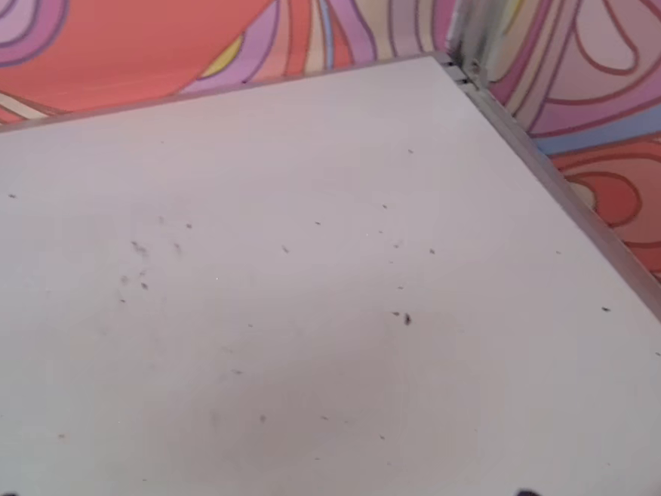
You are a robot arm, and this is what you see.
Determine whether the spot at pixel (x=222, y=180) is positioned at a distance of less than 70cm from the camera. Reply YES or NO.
YES
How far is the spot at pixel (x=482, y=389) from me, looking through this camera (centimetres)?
30.1cm
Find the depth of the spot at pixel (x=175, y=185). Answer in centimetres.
37.6cm
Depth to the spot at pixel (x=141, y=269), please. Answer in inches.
12.9in
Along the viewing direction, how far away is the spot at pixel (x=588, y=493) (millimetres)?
274mm
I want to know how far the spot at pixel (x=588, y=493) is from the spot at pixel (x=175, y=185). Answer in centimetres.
30.9cm
